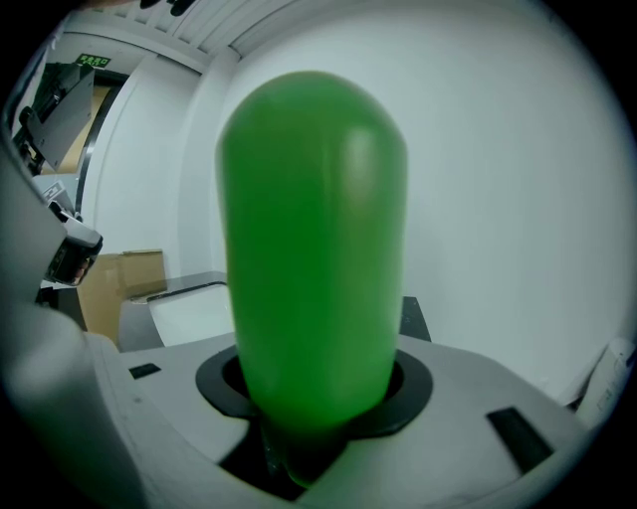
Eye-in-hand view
From the camera, how far is pixel (181,241)? Tell me briefly. The z-distance from the camera to pixel (181,241) is 64 centimeters.
What is the distance between the camera and pixel (215,204)? Answer in a sentence. From where the picture was taken, pixel (215,204) is about 74 centimeters away.
Out of pixel (420,270) and pixel (222,246), which is closer in? Answer in a sentence. Comparing how far pixel (420,270) and pixel (222,246) are from the camera, the nearer is pixel (420,270).
Which sits in front relative to the camera, pixel (426,234) or pixel (192,159)? Answer in a sentence. In this photo, of pixel (426,234) and pixel (192,159), the one closer to the camera is pixel (426,234).
Estimate the camera's range to pixel (432,236). Tell me briefly. The depth of pixel (432,236) is 32 centimeters.
